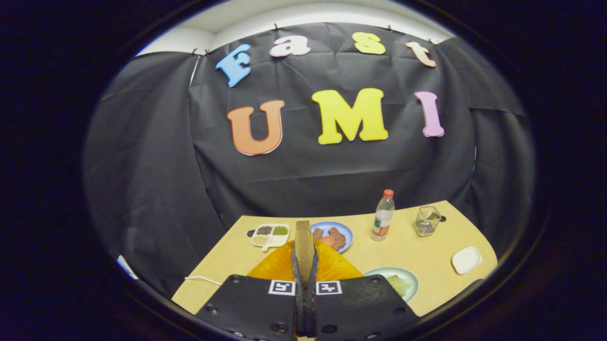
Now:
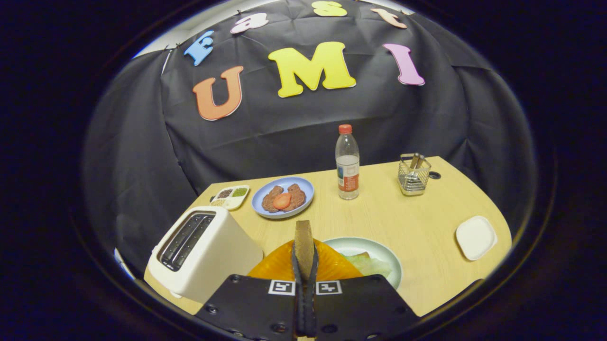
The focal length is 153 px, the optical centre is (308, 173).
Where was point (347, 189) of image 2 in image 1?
[380, 234]
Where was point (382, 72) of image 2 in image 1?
[411, 124]
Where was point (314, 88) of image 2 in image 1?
[351, 138]
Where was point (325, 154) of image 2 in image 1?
[355, 200]
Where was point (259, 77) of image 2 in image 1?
[301, 118]
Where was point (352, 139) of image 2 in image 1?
[391, 200]
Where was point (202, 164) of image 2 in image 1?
[231, 194]
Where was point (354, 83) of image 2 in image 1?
[386, 136]
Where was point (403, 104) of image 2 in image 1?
[423, 154]
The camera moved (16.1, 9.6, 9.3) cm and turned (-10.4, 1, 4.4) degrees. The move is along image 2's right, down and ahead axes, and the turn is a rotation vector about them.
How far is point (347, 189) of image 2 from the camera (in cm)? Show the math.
Match in image 1: (380, 234)
Lens distortion: too large to triangulate
Estimated depth ≈ 42.4 cm
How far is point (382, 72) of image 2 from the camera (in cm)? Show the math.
Match in image 1: (411, 124)
Lens distortion: too large to triangulate
Estimated depth ≈ 49.5 cm
